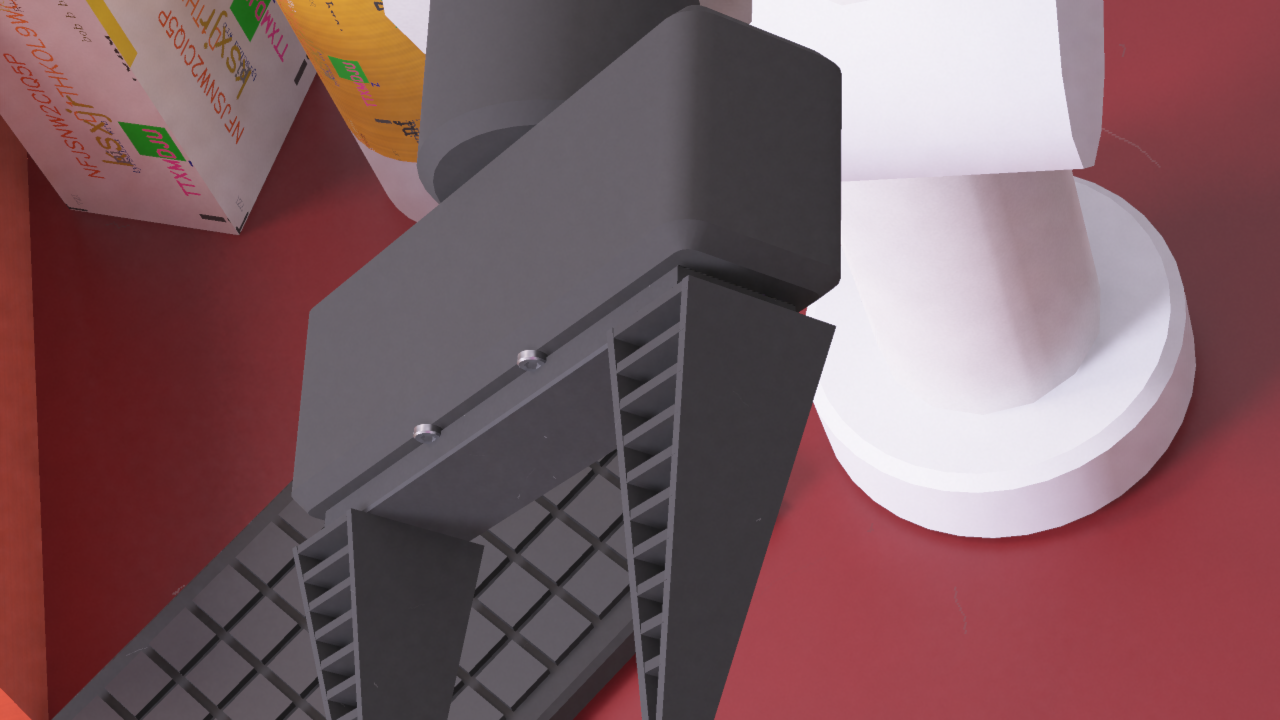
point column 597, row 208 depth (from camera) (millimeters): 452
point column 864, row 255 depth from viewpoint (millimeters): 806
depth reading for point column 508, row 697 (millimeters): 866
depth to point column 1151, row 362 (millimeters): 849
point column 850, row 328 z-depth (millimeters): 883
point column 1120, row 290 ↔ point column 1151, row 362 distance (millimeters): 27
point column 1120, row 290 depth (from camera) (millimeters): 865
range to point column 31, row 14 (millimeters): 929
